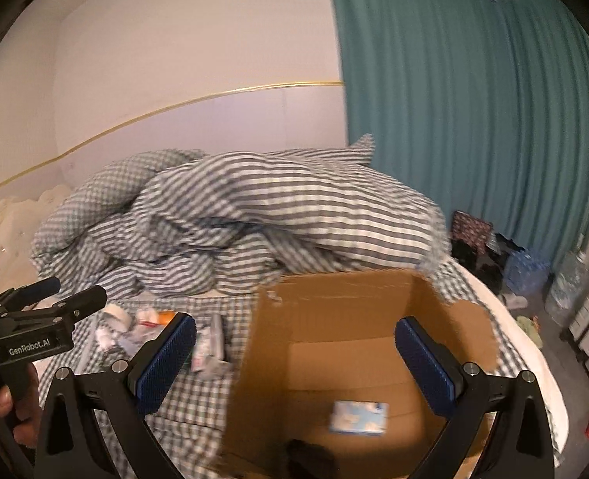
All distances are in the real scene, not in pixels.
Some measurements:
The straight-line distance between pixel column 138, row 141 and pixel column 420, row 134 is 71 in.
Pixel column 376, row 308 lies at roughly 14 in from the camera.
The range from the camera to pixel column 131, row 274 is 22 in.
